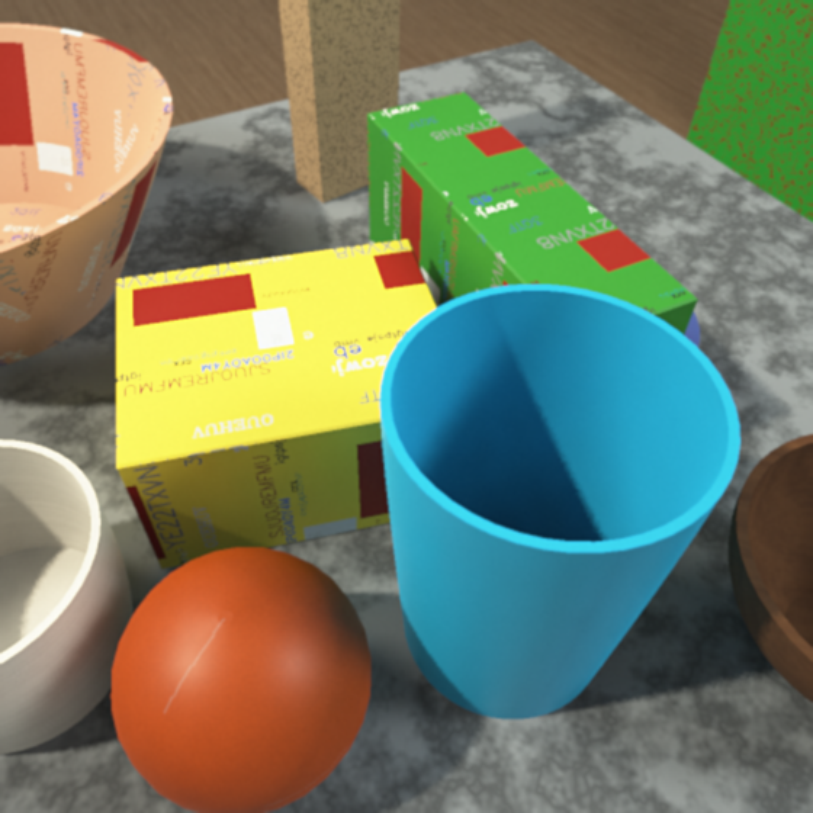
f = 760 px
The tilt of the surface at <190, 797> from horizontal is 80 degrees.
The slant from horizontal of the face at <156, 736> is 52 degrees.
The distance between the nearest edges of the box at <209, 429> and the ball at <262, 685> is 2.5 centimeters.
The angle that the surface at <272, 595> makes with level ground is 23 degrees.
